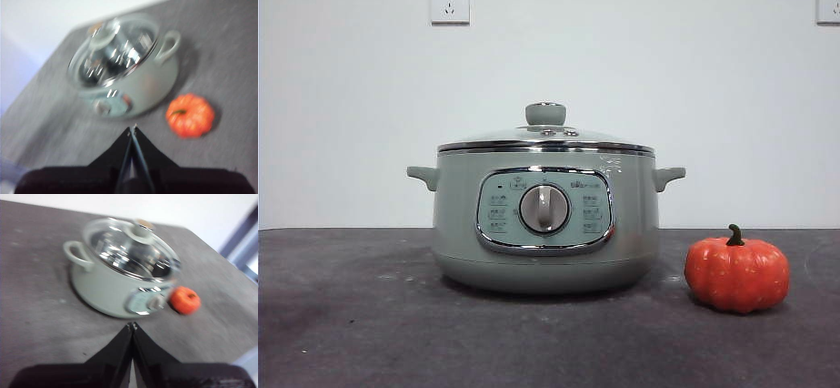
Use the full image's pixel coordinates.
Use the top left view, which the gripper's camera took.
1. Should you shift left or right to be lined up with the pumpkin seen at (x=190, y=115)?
That's right.
